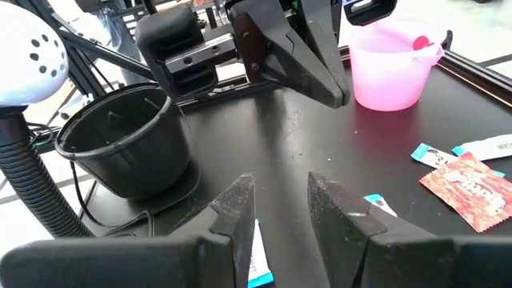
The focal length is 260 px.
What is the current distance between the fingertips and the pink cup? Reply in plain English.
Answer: The pink cup lies roughly 37.3cm from the fingertips.
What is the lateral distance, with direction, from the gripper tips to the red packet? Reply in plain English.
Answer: Taken left-right from the claw, the red packet is located 24.8cm to the right.
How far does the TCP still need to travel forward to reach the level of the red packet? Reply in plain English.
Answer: The along-axis distance from the fingertips to the red packet works out to 18.3cm.
